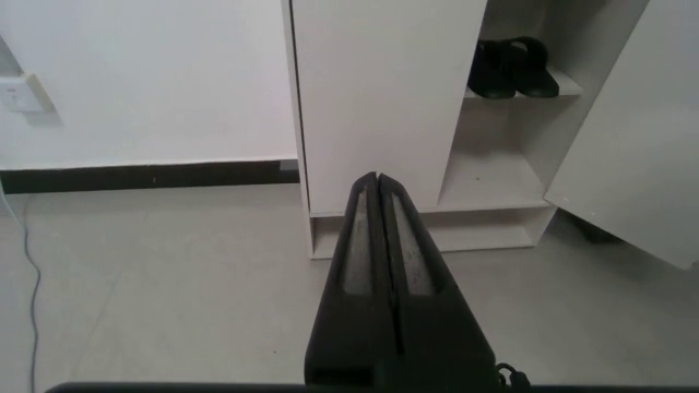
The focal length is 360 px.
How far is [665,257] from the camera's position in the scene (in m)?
0.609

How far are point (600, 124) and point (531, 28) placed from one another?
0.280 metres

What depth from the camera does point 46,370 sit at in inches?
24.47

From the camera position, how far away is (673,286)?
0.768m

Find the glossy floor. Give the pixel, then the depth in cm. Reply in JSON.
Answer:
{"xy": [164, 284], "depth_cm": 73.3}

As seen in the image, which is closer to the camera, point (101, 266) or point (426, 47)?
point (426, 47)

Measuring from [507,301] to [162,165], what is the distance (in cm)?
84.6

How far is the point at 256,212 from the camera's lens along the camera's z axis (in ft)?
2.854

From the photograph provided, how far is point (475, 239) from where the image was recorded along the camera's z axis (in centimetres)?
81.2

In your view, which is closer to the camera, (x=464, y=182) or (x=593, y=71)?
(x=593, y=71)

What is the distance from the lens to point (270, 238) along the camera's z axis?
816 millimetres

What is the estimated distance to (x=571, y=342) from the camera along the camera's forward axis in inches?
26.70

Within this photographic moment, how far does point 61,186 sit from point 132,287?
388 mm

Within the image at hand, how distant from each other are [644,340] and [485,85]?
0.579 m

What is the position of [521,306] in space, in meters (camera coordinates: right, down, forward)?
(0.352, 0.213, 0.727)

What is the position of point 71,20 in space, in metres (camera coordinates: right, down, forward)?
(-0.508, -0.333, 0.659)

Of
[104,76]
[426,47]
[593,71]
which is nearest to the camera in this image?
[426,47]

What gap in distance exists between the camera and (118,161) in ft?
2.848
